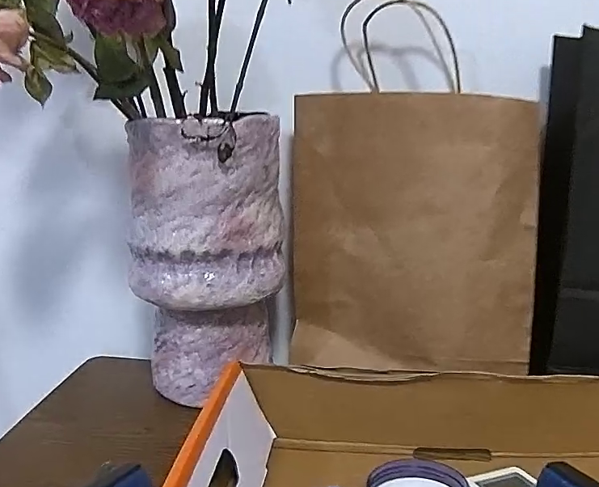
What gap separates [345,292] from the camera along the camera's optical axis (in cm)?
49.9

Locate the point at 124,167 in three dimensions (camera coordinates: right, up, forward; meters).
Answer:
(-0.172, 0.077, 0.575)

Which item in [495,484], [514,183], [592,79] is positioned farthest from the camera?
[514,183]

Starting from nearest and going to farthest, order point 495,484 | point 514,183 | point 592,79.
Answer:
point 495,484
point 592,79
point 514,183

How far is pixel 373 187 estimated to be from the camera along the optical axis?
1.579 ft

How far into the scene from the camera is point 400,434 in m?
0.418

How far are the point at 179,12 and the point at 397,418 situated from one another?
40.5 cm

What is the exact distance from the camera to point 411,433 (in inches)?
16.41

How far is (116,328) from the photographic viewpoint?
61.6cm

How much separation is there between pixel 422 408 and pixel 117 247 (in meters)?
0.348

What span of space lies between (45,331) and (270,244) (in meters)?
0.323

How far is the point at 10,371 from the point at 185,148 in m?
0.415

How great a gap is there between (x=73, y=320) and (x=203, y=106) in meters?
0.321

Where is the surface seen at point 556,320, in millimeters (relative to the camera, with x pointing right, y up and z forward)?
(191, -54, 417)

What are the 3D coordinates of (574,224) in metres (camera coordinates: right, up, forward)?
(0.197, 0.018, 0.405)

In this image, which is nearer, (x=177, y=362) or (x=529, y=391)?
(x=529, y=391)

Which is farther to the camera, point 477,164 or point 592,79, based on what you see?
point 477,164

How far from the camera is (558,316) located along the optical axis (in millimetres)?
417

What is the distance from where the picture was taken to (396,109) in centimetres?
46.9

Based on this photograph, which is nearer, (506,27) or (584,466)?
(584,466)

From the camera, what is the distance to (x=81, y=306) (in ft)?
2.028

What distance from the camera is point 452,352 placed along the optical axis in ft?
1.536

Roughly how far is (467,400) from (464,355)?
0.065 metres
